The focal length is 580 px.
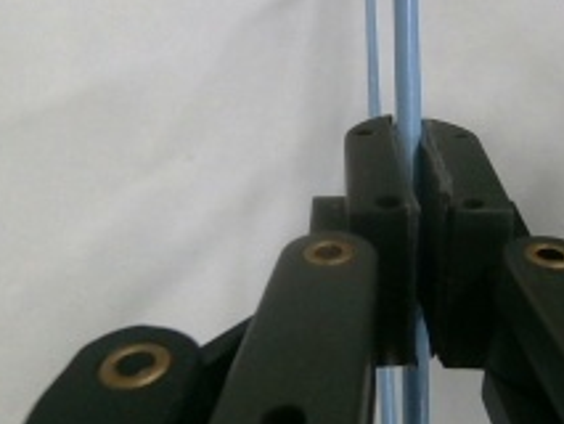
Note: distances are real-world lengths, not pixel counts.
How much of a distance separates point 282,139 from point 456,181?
0.446 feet

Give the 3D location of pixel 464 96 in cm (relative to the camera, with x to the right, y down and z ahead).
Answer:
(9.5, -6.0, 28.9)

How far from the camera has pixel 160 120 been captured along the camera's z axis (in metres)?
0.20

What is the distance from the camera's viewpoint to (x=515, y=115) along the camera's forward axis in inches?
12.02

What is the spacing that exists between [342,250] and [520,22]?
0.33m

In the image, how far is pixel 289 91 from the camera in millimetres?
234

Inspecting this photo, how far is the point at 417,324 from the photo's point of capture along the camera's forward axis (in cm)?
9.4

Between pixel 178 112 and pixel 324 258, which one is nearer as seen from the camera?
pixel 324 258

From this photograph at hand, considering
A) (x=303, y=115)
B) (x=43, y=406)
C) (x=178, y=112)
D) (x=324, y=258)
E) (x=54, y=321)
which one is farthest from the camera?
(x=303, y=115)

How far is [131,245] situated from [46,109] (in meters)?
0.05

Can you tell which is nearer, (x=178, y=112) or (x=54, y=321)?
(x=54, y=321)

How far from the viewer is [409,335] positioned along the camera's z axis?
0.09 metres

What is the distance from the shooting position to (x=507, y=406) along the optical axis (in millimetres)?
77

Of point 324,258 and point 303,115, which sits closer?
point 324,258

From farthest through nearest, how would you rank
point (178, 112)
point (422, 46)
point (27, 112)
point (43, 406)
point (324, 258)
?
point (422, 46) > point (178, 112) > point (27, 112) > point (324, 258) > point (43, 406)

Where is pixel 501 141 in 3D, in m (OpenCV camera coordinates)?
(0.116, -0.037, 0.289)

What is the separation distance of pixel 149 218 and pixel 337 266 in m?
0.12

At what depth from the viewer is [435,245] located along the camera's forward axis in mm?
91

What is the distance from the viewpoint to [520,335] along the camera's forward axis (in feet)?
0.23

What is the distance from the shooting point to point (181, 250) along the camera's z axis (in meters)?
0.19

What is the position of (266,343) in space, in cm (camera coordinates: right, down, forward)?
(-0.2, 1.4, 6.4)

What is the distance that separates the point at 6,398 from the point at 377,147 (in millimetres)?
110

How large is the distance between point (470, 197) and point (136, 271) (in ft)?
0.39
